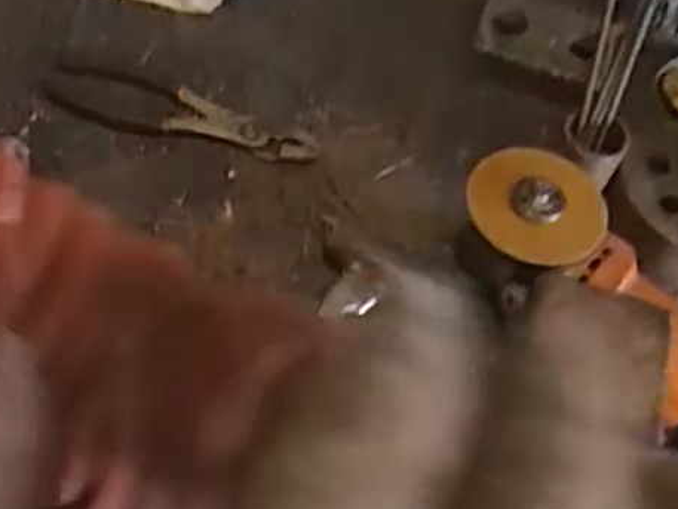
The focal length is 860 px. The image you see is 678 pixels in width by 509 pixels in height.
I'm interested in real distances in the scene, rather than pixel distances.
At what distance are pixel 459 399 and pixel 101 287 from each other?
0.456 ft

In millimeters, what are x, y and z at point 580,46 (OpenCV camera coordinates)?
(179, -155, 649)

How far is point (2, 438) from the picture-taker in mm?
128

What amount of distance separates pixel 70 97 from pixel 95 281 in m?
0.386

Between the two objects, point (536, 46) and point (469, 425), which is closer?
point (469, 425)

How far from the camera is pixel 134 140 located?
1.902ft

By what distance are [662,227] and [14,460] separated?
50.1 cm

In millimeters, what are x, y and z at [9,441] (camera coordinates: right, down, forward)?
(-50, 29, 128)

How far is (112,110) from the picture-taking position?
0.577 meters

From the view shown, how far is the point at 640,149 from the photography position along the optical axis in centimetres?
59.1

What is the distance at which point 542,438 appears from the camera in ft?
0.453

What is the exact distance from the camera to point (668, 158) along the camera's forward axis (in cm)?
58.3

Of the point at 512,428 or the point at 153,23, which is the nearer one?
the point at 512,428

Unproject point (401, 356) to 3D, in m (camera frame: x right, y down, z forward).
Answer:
(0.010, 0.016, 0.138)

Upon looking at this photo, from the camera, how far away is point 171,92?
59.6cm

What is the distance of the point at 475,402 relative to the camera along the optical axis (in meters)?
0.138

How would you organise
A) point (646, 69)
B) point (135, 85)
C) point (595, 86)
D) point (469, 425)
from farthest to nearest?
point (646, 69) → point (135, 85) → point (595, 86) → point (469, 425)

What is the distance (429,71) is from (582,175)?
0.582 feet

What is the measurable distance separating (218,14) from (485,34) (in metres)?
0.199

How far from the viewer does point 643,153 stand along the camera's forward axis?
592 millimetres

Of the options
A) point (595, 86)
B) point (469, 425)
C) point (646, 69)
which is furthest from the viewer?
point (646, 69)

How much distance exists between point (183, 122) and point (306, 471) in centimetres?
48.1

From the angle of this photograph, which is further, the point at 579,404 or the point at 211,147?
the point at 211,147
